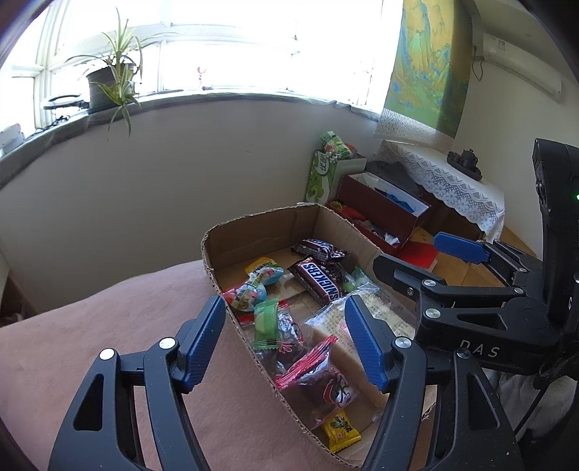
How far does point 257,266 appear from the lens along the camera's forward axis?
25.0cm

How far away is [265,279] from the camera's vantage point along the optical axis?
0.239 metres

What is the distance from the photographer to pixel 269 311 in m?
0.187

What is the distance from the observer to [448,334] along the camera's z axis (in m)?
0.067

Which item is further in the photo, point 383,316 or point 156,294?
point 156,294

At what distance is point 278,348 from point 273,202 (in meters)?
0.703

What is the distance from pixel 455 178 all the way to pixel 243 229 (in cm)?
94.6

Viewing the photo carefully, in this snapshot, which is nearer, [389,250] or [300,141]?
[389,250]

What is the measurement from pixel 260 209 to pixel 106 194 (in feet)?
1.743

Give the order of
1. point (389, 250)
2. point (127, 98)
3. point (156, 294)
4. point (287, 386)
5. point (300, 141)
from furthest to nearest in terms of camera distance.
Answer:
1. point (300, 141)
2. point (389, 250)
3. point (127, 98)
4. point (156, 294)
5. point (287, 386)

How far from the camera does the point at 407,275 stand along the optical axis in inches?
4.50

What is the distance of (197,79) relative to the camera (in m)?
0.940

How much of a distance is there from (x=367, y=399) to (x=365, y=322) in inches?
5.19

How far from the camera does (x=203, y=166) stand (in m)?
0.582

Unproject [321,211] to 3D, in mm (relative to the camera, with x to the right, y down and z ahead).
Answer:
(50, -41, 302)

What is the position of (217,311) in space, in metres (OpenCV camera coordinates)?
(-0.034, 0.035, 0.105)

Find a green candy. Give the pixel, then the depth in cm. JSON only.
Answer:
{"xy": [266, 320], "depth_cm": 18.2}

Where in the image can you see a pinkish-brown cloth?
(108, 344)

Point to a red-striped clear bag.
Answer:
(315, 377)

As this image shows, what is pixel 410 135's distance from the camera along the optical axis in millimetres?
1036

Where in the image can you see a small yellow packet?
[342, 430]
